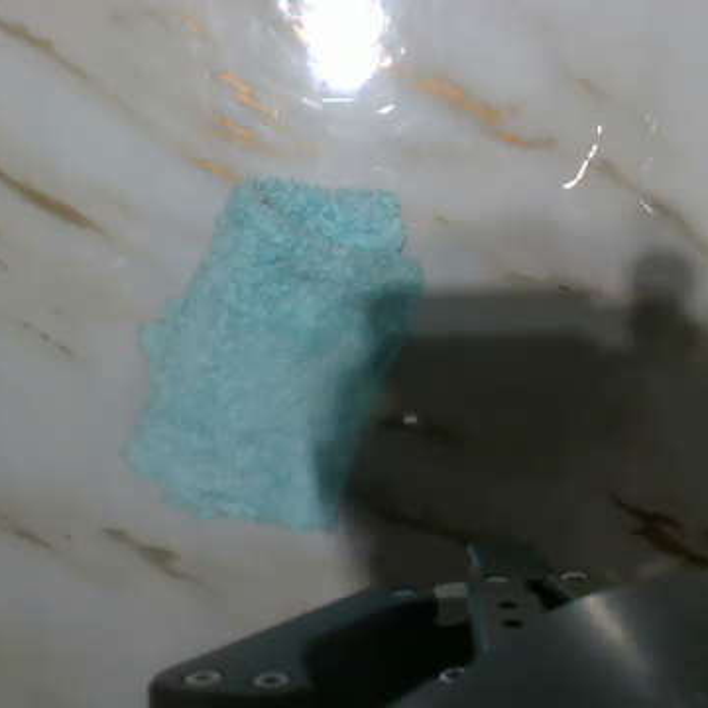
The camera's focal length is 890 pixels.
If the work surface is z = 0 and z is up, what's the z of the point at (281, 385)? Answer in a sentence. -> Its height is 1.5 in.
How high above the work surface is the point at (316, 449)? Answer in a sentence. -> Its height is 1.0 in.
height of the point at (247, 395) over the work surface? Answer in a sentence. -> It's 1.5 in up.
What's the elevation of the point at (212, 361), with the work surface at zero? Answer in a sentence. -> Its height is 1.7 in.
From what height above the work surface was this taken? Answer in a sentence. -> The camera is at 16.4 in.
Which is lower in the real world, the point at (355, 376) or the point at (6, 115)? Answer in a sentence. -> It's the point at (6, 115).
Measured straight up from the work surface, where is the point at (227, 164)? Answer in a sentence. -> It's 0.0 in up.
